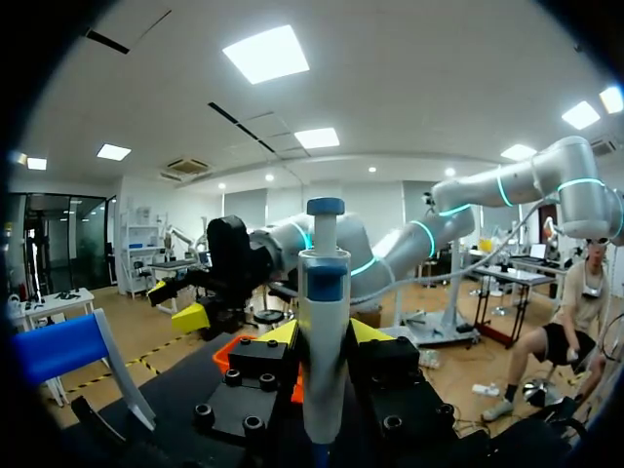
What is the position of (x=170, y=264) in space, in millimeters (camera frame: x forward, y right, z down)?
(2614, -2390, 327)

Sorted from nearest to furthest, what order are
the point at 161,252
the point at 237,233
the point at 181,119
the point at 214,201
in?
the point at 237,233 → the point at 181,119 → the point at 161,252 → the point at 214,201

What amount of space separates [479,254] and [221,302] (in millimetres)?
4903

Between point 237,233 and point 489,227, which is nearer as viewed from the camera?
point 237,233

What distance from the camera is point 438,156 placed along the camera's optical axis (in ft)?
10.346

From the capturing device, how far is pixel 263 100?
181.6 centimetres

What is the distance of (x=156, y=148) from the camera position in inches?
89.18

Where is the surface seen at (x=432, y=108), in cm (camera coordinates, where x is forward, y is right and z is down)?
(181.8, 131.8, -161.5)

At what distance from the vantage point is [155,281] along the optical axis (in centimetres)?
247.6

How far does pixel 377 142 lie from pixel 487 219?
4.006 meters

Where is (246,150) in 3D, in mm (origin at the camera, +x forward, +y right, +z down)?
(3147, -1306, -1611)

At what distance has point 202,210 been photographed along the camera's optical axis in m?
5.294

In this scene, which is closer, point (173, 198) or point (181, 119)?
point (181, 119)

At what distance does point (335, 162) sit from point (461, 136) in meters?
2.363

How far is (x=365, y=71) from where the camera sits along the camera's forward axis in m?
1.378

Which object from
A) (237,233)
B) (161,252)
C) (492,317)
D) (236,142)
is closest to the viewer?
(237,233)

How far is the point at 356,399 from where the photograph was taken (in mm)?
379

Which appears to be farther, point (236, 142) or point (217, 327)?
point (236, 142)

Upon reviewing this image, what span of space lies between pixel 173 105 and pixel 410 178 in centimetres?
512.5

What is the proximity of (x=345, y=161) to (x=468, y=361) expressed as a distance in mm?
3699

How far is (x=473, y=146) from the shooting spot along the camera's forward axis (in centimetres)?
252.3

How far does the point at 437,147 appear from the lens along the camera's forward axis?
9.429 feet

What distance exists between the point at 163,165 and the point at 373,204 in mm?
4954
